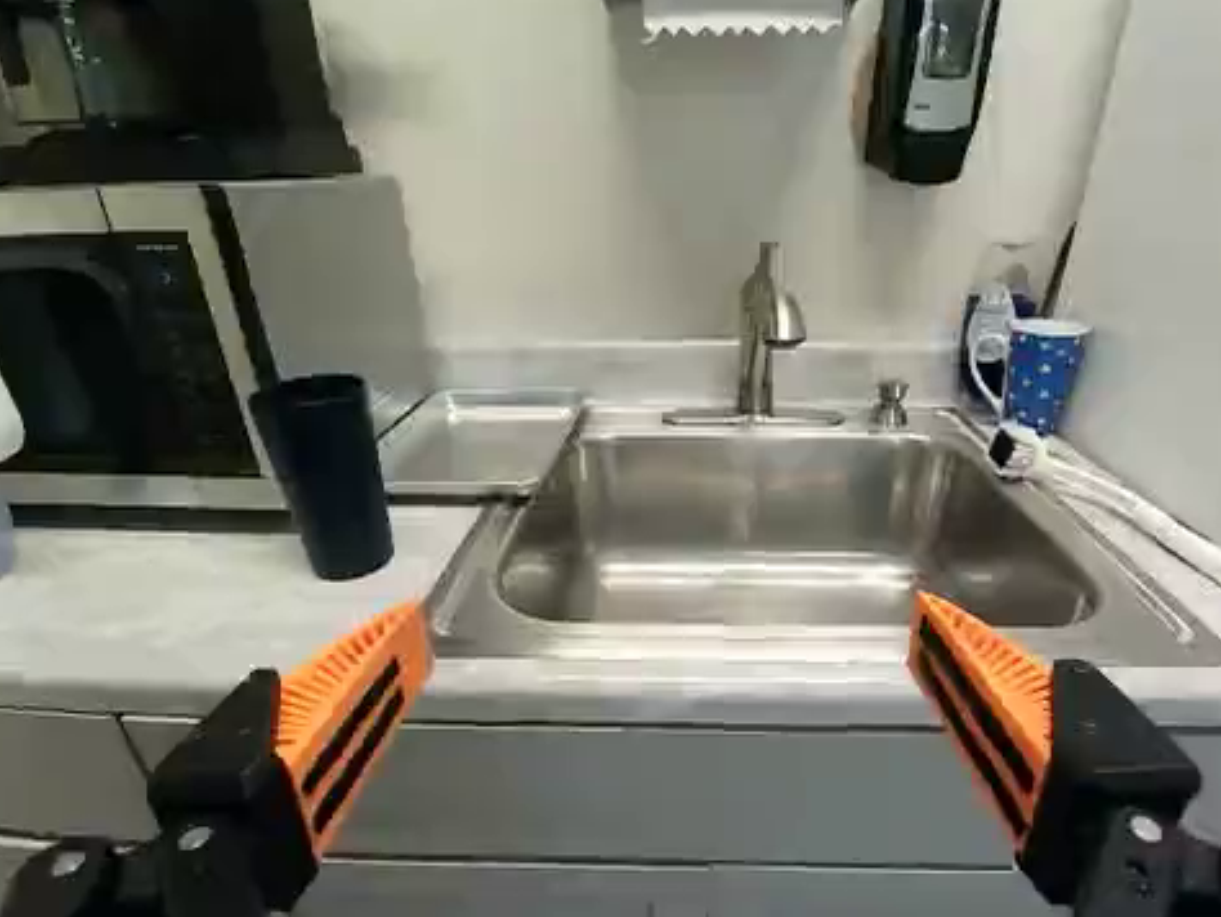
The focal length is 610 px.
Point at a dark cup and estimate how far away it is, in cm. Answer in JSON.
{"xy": [328, 477], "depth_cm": 47.5}
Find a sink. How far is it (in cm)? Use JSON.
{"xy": [781, 539], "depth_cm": 82.8}
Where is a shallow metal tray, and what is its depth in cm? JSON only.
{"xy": [480, 413], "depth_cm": 86.3}
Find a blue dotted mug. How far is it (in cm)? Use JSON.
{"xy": [1044, 372], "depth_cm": 72.6}
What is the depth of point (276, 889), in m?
0.11
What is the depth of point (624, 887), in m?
0.48
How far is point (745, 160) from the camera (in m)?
0.79
